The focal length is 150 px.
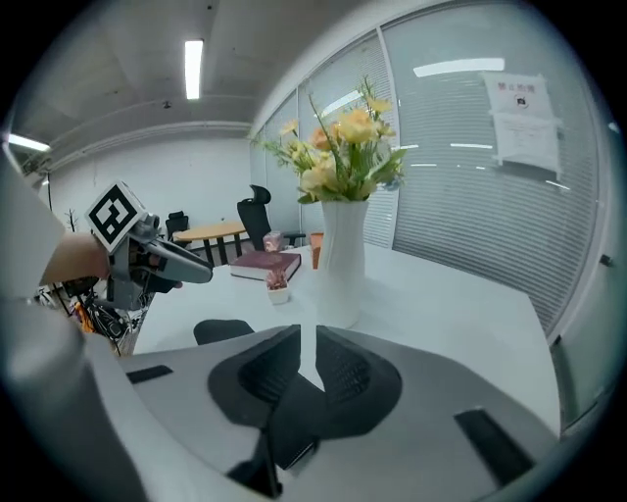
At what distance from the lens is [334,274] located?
24.0 cm

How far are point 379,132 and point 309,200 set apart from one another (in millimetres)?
133

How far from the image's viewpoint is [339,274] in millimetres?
237

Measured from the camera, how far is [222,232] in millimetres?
1321

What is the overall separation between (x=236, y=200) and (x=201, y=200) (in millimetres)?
812

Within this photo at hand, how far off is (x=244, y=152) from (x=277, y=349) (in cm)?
410.6

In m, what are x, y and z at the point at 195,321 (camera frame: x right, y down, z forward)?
(-0.272, 0.161, 0.275)

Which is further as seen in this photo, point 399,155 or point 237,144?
point 237,144

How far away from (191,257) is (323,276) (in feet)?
0.753

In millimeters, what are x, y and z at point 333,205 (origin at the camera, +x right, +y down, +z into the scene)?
(31, -67, 204)

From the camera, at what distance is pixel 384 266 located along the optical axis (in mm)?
547

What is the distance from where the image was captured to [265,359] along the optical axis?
0.062 meters

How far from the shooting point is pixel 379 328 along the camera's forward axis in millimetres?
268

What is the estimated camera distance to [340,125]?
11.0 centimetres

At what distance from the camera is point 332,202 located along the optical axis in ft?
0.664

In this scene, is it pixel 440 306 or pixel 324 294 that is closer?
pixel 324 294

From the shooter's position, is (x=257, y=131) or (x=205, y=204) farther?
(x=205, y=204)

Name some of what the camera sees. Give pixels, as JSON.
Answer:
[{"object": "mat", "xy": [295, 411]}]
